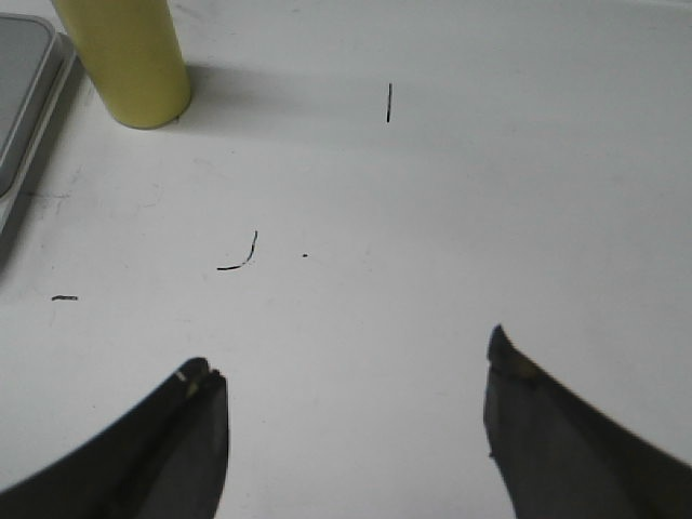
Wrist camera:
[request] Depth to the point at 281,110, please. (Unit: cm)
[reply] About 40.0 cm.
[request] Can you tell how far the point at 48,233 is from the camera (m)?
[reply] About 0.346 m.
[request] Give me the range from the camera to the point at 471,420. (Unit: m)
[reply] About 0.307 m.
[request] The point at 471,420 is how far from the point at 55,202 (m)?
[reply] About 0.298 m.
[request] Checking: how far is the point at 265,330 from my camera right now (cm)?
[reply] About 32.5 cm.
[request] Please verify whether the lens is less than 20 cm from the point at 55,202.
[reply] No.
